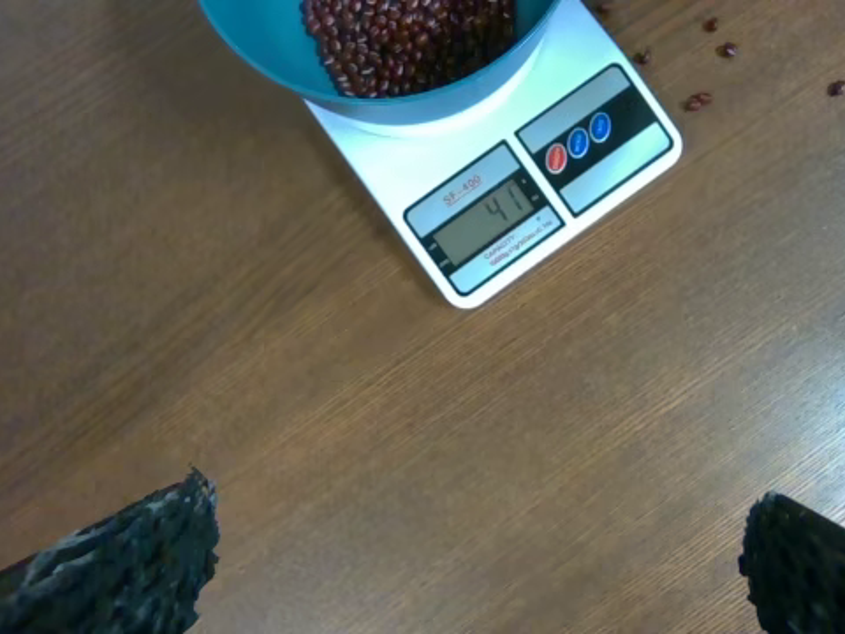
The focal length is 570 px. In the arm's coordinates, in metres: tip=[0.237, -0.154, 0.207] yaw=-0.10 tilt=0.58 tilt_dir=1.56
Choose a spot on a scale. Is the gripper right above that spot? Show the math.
Scale: at (495, 178)
Going straight down, the gripper lands at: (508, 427)
Error right in the picture ≈ -0.008 m
Error up in the picture ≈ 0.132 m
Picture right, in the arm's axes = (cos(yaw), sin(yaw)) = (cos(-0.10), sin(-0.10)) = (0.995, -0.100)
Picture up, in the arm's axes = (-sin(yaw), cos(yaw)) = (0.100, 0.995)
Move = error right × picture right + error up × picture up = -0.008 × (0.995, -0.100) + 0.132 × (0.100, 0.995) = (0.005, 0.132) m
Target = tip + move = (0.237, -0.154) + (0.005, 0.132) = (0.242, -0.022) m
Length of the move = √(0.005² + 0.132²) = 0.132 m
Lined up (within 0.02 m)? 0.132 ≥ 0.02, so no
